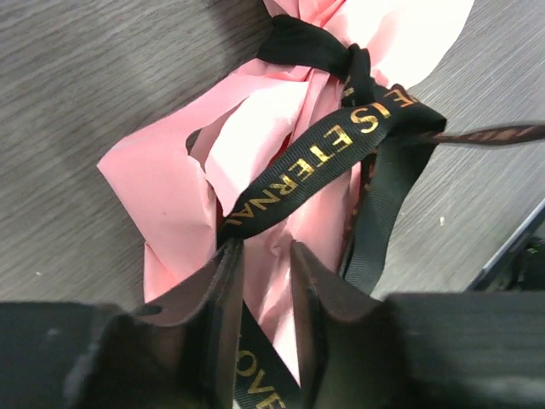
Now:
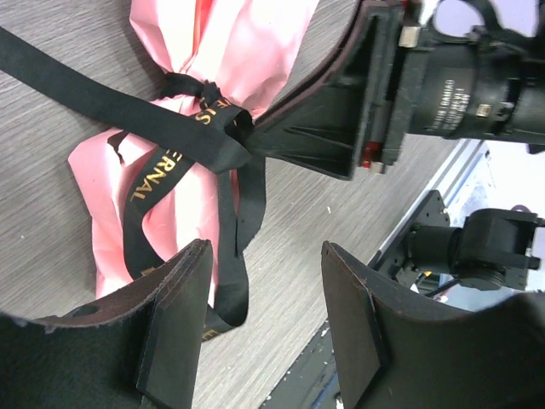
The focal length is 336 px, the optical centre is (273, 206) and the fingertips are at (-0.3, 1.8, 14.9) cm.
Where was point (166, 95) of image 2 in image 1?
[275, 63]
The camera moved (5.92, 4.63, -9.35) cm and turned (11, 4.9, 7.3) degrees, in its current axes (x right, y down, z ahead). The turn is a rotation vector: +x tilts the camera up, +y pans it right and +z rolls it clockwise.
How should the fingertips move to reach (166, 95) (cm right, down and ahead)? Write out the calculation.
In image 1: (275, 63)
Lens distortion: small
With the camera's turn undone = (275, 63) rotated by (-11, -4.9, -7.3) degrees = (234, 136)
Shift in x = 234 - 166 = 68 px
Pixels from centre = 234 - 273 = -39 px
Depth = (focal length × move right - pixels from centre × move ahead) / shift = (336 × 5.92 - (-39) × (-9.35)) / 68 = (1989.12 - 364.65) / 68 = 1624.47 / 68 = 23.9 cm
Right of the camera = (x - centre x) × depth / focal length = (166 - 273) × 23.9 / 336 = -7.6 cm
Down from the camera = (y - centre y) × depth / focal length = (95 - 206) × 23.9 / 336 = -7.9 cm
From the fingertips = (right, down, depth) - fingertips = (-7.6, -7.9, 23.9) - (-0.3, 1.8, 14.9) = (-7.3, -9.7, 9.0) cm
If I closed now, would that point be between the fingertips? no
